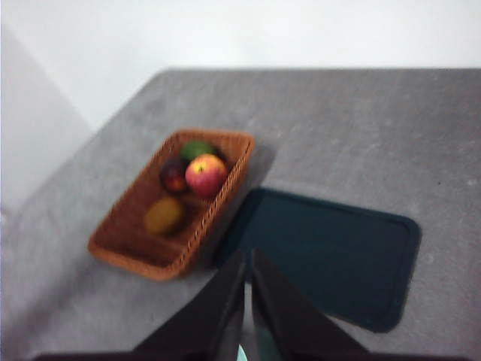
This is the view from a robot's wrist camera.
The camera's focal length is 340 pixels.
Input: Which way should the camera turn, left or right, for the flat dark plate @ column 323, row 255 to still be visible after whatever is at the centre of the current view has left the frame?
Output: right
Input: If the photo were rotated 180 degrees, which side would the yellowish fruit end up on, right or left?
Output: right
